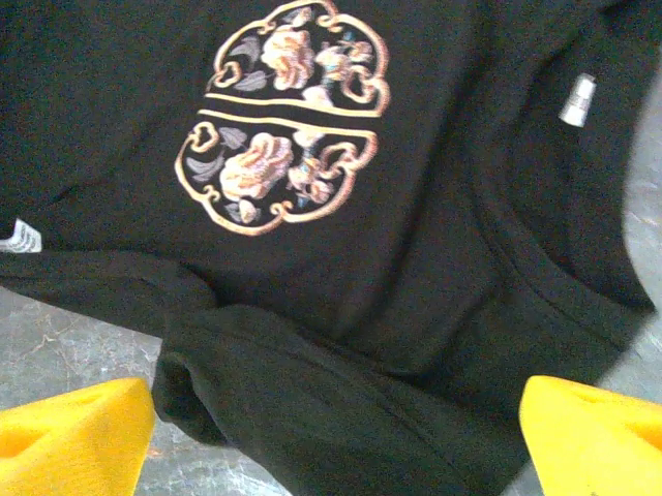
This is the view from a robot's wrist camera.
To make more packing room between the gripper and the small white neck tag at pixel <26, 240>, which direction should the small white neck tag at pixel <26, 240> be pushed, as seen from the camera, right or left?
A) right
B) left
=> B)
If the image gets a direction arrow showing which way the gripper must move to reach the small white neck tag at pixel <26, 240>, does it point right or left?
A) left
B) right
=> A)
